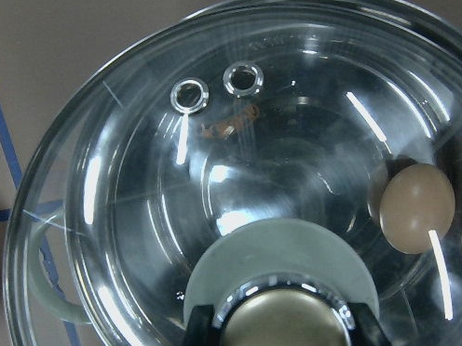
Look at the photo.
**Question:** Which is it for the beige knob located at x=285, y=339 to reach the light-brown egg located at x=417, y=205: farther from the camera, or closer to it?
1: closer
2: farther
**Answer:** 2

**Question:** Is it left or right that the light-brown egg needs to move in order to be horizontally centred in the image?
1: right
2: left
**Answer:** 2

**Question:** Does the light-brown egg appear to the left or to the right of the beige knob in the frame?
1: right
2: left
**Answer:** 1

